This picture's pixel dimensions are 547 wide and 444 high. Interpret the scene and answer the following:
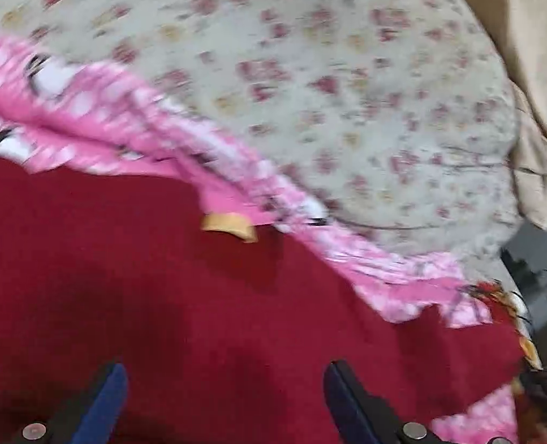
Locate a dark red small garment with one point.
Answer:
[172,326]

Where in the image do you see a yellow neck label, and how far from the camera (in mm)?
(229, 226), 294 mm

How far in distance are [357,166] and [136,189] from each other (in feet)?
0.955

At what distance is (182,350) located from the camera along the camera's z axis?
6.60 inches

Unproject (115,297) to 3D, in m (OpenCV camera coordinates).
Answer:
(-0.087, 0.040, 0.164)

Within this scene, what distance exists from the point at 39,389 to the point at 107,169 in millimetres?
210

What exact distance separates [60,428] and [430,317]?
38.0 centimetres

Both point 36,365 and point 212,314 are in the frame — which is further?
point 212,314

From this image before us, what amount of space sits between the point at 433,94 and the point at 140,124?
436 millimetres

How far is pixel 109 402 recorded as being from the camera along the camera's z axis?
3.19 inches

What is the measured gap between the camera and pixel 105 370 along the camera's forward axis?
8.9 centimetres

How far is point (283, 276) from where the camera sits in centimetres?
28.9

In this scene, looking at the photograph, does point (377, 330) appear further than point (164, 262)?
Yes

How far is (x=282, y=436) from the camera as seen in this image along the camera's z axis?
16.0cm

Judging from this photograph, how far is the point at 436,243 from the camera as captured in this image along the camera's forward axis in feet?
1.716

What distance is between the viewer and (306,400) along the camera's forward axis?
19.2 cm

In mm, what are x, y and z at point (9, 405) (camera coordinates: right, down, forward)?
(-105, 70, 85)

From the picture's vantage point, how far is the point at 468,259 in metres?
0.602

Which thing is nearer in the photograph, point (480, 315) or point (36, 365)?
point (36, 365)
